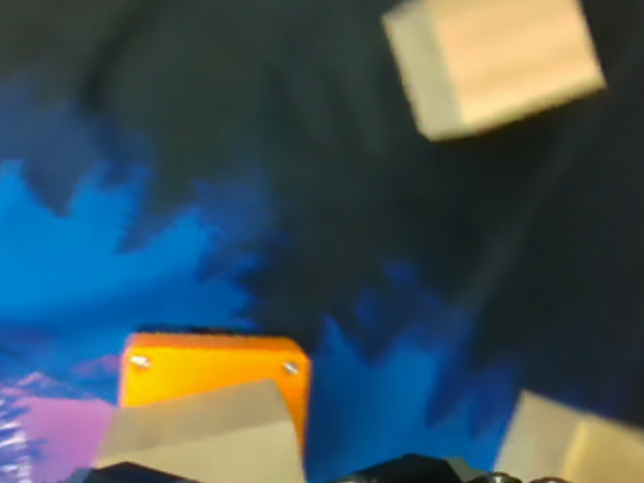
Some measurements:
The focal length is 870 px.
Does the spot at <600, 335> fall at a range of less than 8 in from the camera? No
Tell me how far into the scene the spot at <266, 147> sits, measured from the camera. Use inches. Reply in plain English. Relative to the camera, the spot at <266, 147> sits at a depth of 15.8 in.
The spot at <266, 147> from the spot at <610, 16>, distance, in inches? Reply in plain English. The straight-line distance between the spot at <266, 147> and the spot at <610, 16> is 7.1 in.
I want to know how far the spot at <79, 432> is from the camera. Use inches. Reply in plain English. From the lens, the spot at <79, 432> is about 15.5 in away.
